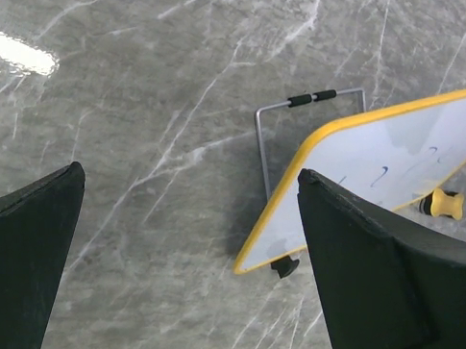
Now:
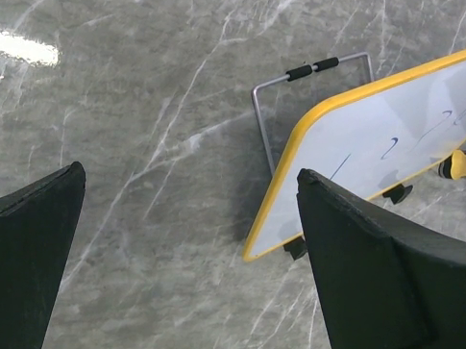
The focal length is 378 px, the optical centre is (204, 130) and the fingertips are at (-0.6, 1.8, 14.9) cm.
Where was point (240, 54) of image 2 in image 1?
[248, 77]
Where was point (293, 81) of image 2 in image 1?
[293, 107]
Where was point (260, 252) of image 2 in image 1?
[250, 266]
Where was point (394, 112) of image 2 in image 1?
[387, 142]
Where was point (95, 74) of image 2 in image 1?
[114, 80]
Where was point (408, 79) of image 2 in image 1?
[404, 111]
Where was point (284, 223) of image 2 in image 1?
[274, 242]
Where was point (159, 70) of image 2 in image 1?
[173, 84]
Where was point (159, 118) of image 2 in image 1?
[168, 128]
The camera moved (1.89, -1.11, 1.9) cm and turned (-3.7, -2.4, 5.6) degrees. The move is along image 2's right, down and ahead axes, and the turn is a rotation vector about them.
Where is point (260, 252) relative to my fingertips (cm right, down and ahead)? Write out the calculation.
In image 1: (250, 266)
Lens distortion: small
With the camera's turn undone = (250, 266) rotated by (3.7, 2.4, -5.6) degrees = (277, 234)
Parallax in y = 234 - 252 = -18 px
Pixels from centre = 234 - 130 = 104 px
Depth = (focal length · move down - pixels from centre · move ahead) / parallax = (378 · (-1.11) - 104 · 1.9) / (-18) = (-419.58 - 197.6) / (-18) = -617.18 / (-18) = 34.3 cm
Right of the camera = (x - centre x) · depth / focal length = (260 - 204) · 34.3 / 378 = 5.1 cm
Down from the camera = (y - centre y) · depth / focal length = (252 - 130) · 34.3 / 378 = 11.1 cm
Offset = (right, down, depth) - fingertips = (5.1, 11.1, 34.3) - (-0.6, 1.8, 14.9) = (5.7, 9.3, 19.4) cm
Would closing now pinch that exact spot? no
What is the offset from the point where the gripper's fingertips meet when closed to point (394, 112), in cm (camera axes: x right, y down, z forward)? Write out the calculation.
In image 1: (387, 142)
Lens distortion: small
With the camera's turn undone = (387, 142) rotated by (3.7, 2.4, -5.6) degrees = (406, 98)
Parallax in y = 98 - 112 = -14 px
Pixels from centre = 98 - 130 = -32 px
Depth = (focal length · move down - pixels from centre · move ahead) / parallax = (378 · (-1.11) - (-32) · 1.9) / (-14) = (-419.58 - (-60.8)) / (-14) = -358.78 / (-14) = 25.6 cm
Right of the camera = (x - centre x) · depth / focal length = (394 - 204) · 25.6 / 378 = 12.9 cm
Down from the camera = (y - centre y) · depth / focal length = (112 - 130) · 25.6 / 378 = -1.2 cm
Offset = (right, down, depth) - fingertips = (12.9, -1.2, 25.6) - (-0.6, 1.8, 14.9) = (13.5, -3.0, 10.7) cm
Would closing now pinch that exact spot? no
